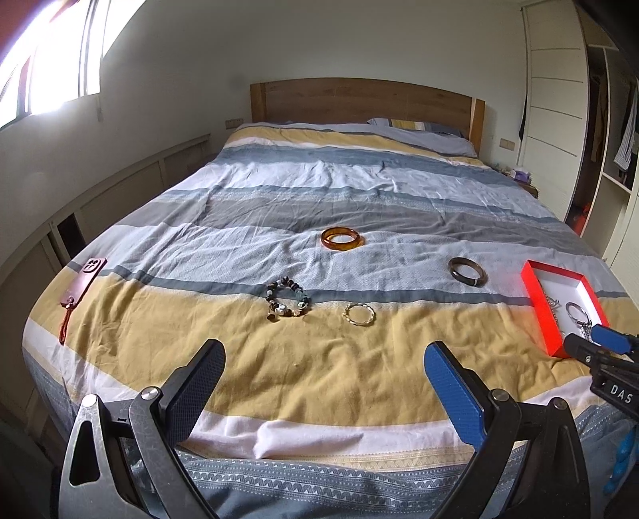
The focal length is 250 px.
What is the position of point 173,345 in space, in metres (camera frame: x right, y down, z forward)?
(-0.201, 0.098, 0.272)

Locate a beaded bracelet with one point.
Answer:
(287, 301)

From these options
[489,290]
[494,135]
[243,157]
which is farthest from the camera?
[494,135]

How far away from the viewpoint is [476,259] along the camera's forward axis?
16.91 inches

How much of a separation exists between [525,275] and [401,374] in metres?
0.35

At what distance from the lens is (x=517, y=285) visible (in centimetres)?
36.6

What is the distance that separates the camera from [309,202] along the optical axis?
614 millimetres

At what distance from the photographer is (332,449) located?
18.5 centimetres

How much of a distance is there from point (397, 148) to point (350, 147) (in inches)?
11.36

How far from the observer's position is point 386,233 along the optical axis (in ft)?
1.61

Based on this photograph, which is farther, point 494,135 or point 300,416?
point 494,135

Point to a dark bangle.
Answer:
[467, 272]

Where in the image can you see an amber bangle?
[342, 238]

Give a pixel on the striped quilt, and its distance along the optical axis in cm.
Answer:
(320, 191), 67.7 cm

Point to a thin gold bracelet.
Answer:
[358,314]

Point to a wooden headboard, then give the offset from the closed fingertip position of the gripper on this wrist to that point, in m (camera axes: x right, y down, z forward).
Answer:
(358,99), offset (0.253, -1.312, 1.359)

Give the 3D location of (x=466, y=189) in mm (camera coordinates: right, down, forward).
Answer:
(539, -314, 790)

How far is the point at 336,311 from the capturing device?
0.33 m

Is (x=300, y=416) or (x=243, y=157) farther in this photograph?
(x=243, y=157)

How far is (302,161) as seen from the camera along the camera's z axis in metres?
0.99

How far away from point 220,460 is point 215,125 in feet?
7.55

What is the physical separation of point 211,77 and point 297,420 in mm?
2346

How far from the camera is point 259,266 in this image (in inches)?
15.56
